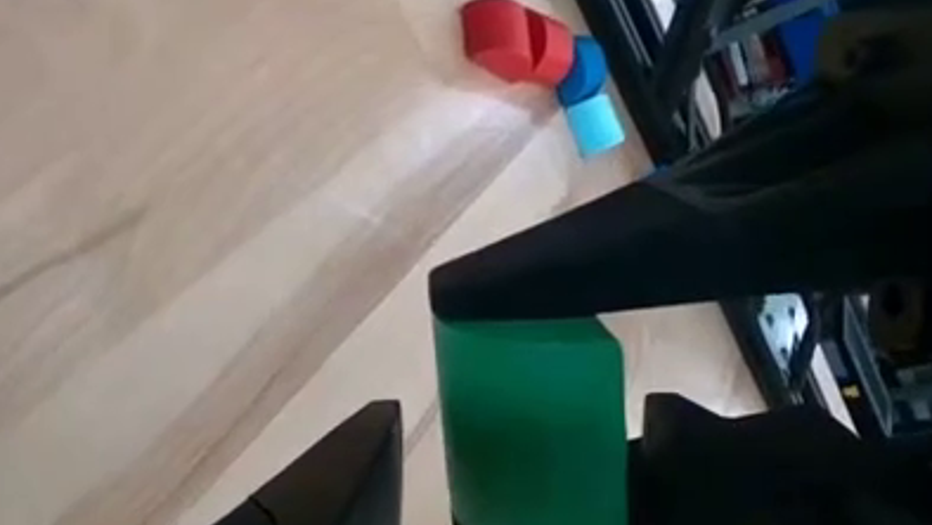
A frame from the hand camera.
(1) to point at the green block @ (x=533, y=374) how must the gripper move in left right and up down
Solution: 0.2 centimeters right / 1.0 centimeters up.
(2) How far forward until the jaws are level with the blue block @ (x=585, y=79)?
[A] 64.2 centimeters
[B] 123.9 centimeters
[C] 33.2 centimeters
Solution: C
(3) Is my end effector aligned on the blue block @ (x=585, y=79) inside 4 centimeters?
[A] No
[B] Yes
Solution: A
